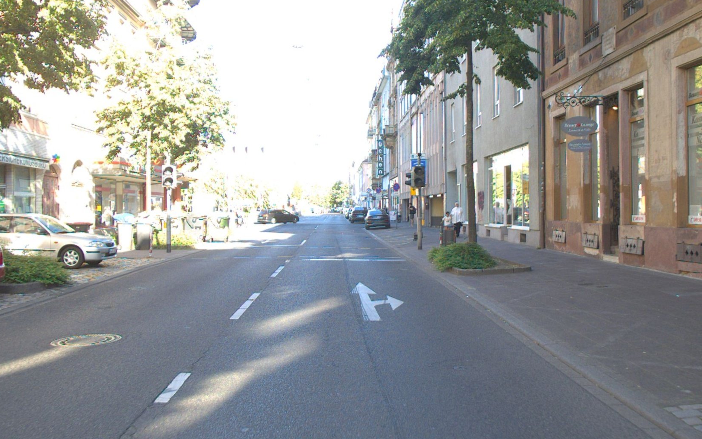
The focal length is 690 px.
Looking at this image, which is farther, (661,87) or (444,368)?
(661,87)

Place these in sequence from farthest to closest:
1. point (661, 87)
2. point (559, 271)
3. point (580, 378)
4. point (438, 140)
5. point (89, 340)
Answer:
point (438, 140) → point (559, 271) → point (661, 87) → point (89, 340) → point (580, 378)

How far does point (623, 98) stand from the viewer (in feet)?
51.3

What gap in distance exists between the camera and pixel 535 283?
13328 mm

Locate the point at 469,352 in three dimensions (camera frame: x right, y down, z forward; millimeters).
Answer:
(1281, 1369, 7475)

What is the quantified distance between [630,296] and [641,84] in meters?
6.03

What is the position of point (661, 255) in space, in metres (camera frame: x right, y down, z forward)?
(6.27, 0.69, 13.95)

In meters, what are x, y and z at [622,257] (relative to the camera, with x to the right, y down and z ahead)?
(6.21, 0.84, 15.77)

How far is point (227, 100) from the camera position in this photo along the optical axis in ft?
129

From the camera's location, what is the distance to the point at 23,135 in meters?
27.6

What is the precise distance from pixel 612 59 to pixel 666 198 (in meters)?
3.93

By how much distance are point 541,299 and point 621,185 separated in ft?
21.6

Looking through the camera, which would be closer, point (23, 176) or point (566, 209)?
point (566, 209)

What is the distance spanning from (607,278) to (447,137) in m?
26.3

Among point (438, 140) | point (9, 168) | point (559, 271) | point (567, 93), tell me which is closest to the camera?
point (559, 271)

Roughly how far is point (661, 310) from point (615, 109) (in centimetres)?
864

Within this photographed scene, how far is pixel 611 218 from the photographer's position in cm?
1641

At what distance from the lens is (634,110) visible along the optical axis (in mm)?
15116

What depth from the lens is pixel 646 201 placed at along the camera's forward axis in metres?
15.0

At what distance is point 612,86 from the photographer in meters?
16.2

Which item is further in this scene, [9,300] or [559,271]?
[559,271]

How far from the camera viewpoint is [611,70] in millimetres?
16165

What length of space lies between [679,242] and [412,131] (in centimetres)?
4558
